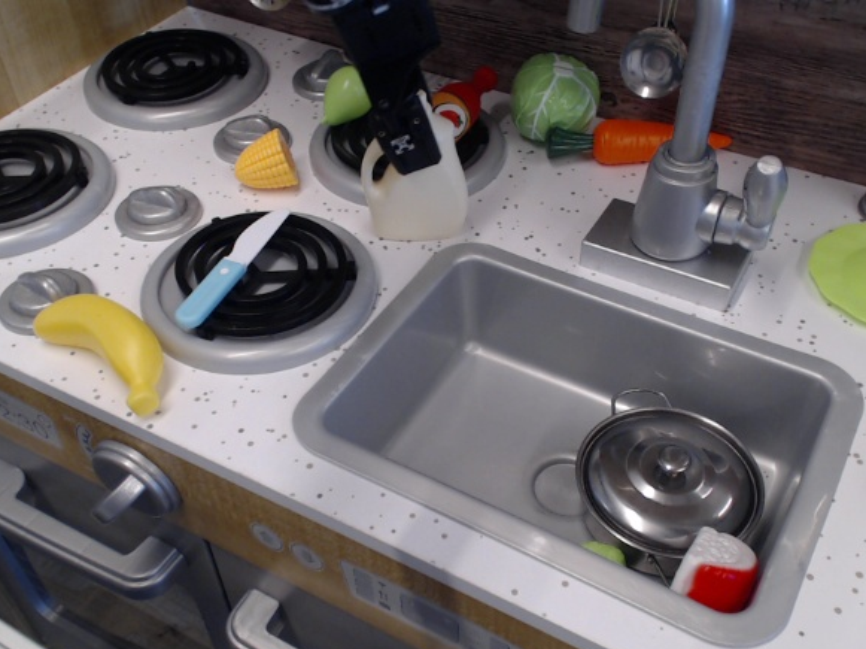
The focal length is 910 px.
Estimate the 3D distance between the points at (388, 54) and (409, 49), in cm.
1.1
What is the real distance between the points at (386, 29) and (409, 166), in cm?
8.2
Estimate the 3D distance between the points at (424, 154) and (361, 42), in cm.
7.4
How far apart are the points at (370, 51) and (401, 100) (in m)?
0.029
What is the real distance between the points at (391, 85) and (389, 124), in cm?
1.9
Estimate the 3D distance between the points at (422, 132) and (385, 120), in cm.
2.2
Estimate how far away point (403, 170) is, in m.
0.513
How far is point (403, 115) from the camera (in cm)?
47.4
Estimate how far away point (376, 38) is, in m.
0.461
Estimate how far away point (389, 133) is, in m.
0.473
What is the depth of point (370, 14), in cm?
44.9
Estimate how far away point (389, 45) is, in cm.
46.7
